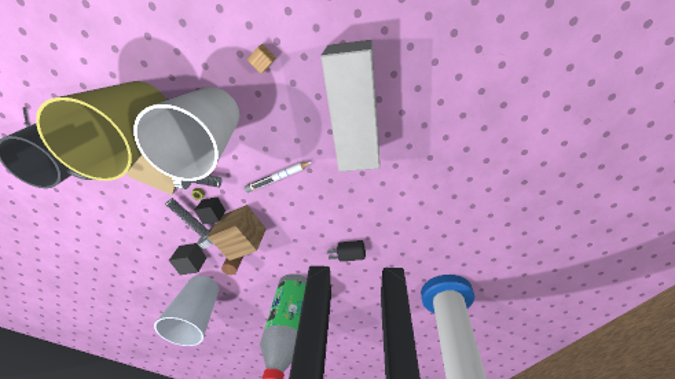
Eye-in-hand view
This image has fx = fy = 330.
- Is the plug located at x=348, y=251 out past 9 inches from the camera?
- yes
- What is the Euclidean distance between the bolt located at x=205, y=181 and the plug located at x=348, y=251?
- 9.1 inches
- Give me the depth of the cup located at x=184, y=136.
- 15.9 inches
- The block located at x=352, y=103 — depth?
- 13.6 inches
